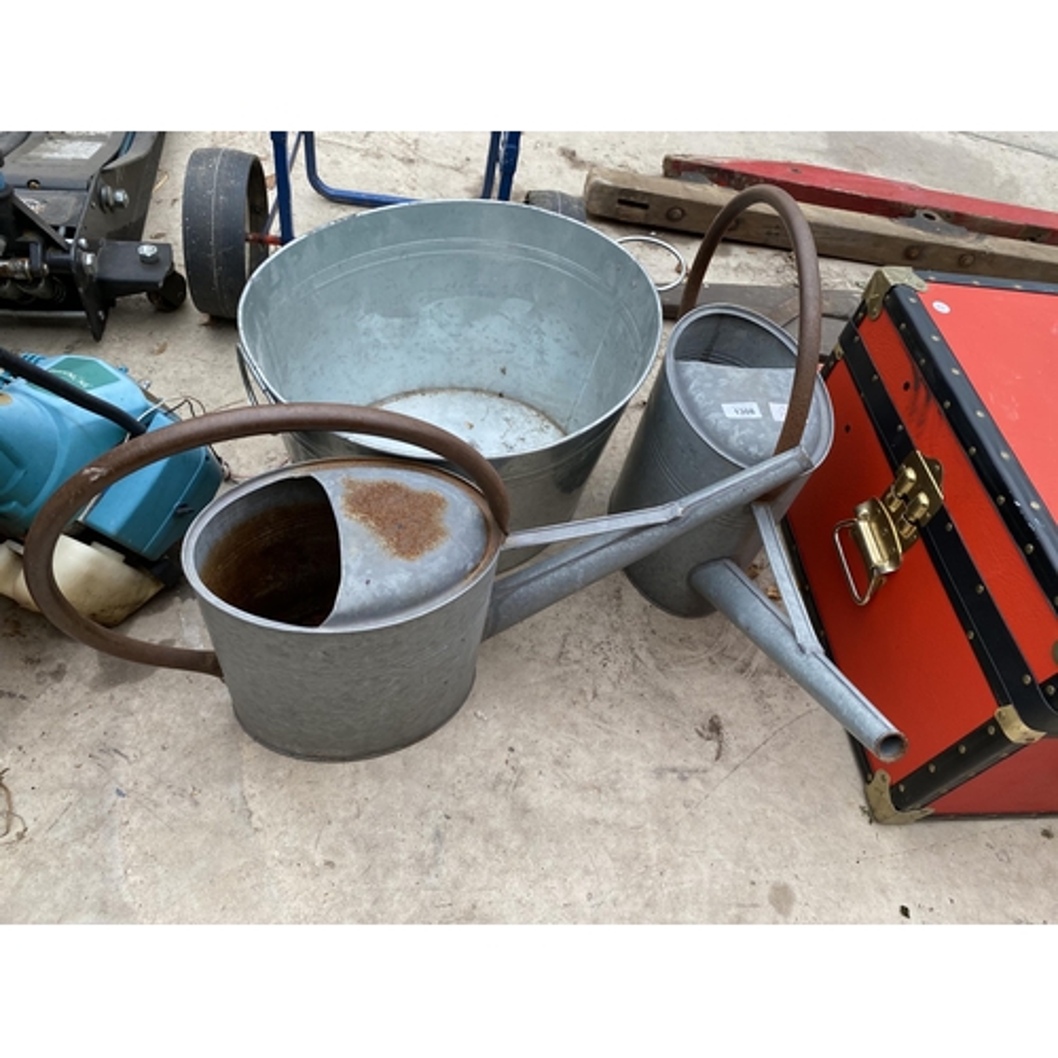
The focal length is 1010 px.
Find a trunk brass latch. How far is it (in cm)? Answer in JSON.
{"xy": [891, 521], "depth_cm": 90.5}
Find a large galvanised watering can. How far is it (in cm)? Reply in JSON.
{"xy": [426, 563], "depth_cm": 73.8}
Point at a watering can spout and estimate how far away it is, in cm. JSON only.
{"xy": [623, 540], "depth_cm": 85.8}
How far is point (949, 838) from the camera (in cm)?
94.8
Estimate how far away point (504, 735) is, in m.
0.958
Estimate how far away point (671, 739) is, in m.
0.975
